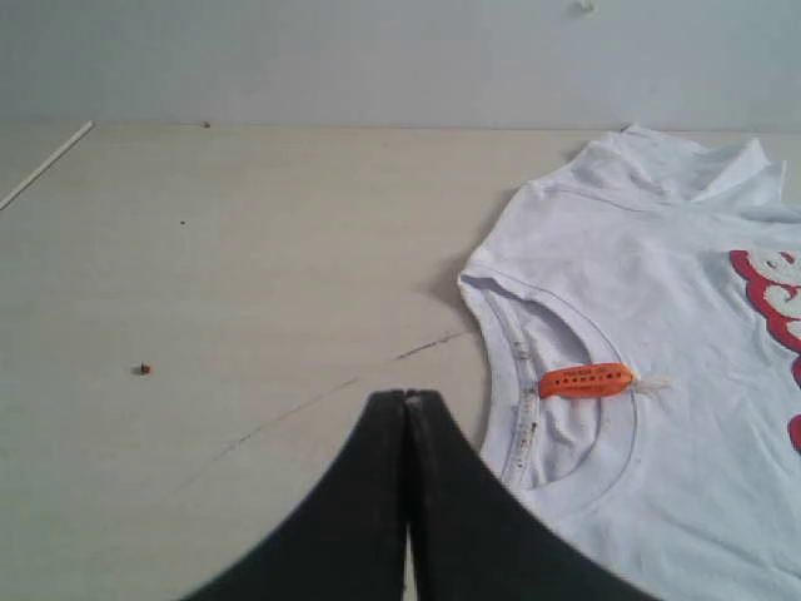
remaining end effector advance to the small brown crumb at column 144, row 368 = 22.6 cm
hand-cam up/down offset from the tool axis to the collar at column 578, row 496 = 13.4 cm down
the small brown crumb at column 144, row 368 left or right of hand = left
the collar at column 578, row 496 forward distance from tips along the tool axis = 14.1 cm
the collar at column 578, row 496 sideways correction = 8.5 cm to the right
